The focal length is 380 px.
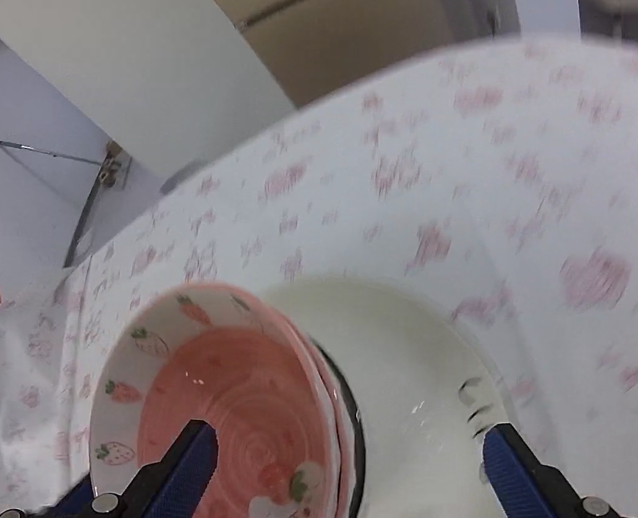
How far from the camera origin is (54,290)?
1.694ft

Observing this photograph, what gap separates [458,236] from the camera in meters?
0.24

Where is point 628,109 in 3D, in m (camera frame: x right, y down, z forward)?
(0.252, -0.142, 0.223)

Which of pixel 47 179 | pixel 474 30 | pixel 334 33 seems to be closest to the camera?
pixel 334 33

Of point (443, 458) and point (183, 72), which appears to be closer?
point (443, 458)

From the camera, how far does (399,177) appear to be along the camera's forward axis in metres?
0.29

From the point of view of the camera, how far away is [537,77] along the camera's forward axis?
28.5 centimetres

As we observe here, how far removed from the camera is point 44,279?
0.51 metres

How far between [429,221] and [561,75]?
0.21m

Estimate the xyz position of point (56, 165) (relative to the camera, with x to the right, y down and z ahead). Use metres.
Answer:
(-2.102, -0.841, 2.475)

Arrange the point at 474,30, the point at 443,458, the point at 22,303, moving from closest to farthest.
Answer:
1. the point at 443,458
2. the point at 22,303
3. the point at 474,30

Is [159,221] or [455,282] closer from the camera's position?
[455,282]

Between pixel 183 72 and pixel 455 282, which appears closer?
pixel 455 282

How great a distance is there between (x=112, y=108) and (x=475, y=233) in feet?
5.96

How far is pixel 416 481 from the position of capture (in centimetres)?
16.1

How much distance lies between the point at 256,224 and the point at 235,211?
0.04m

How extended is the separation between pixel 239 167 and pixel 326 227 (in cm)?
16.7

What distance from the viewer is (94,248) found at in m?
2.29

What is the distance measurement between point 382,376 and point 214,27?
5.164ft

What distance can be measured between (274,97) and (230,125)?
9.86 inches

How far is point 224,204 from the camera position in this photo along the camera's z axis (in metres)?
0.39

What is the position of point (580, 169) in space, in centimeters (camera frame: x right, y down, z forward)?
(18.1, -7.2, 21.9)

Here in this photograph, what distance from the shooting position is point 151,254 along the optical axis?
0.41 meters
